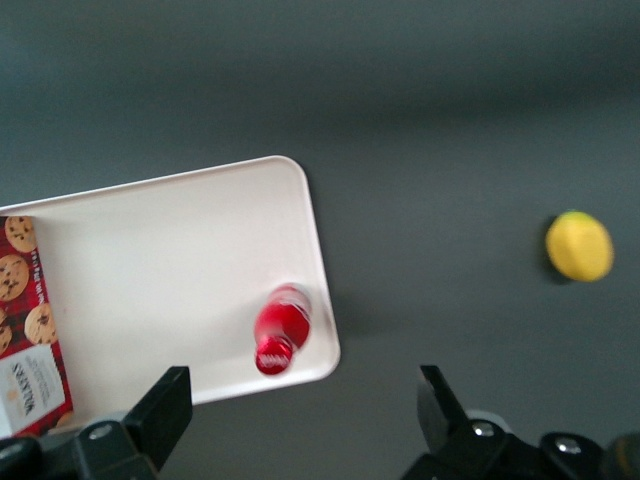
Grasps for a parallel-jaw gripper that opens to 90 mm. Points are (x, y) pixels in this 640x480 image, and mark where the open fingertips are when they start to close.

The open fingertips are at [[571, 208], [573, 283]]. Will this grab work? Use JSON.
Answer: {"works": true}

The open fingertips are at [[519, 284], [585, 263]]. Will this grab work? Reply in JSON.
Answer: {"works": false, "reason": "finger_hits_object"}

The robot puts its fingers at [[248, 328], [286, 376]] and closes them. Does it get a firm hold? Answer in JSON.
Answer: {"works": true}

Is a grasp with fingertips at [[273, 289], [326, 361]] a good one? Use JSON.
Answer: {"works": false, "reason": "slips"}

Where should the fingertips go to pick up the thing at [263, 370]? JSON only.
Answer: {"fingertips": [[251, 306], [310, 375]]}

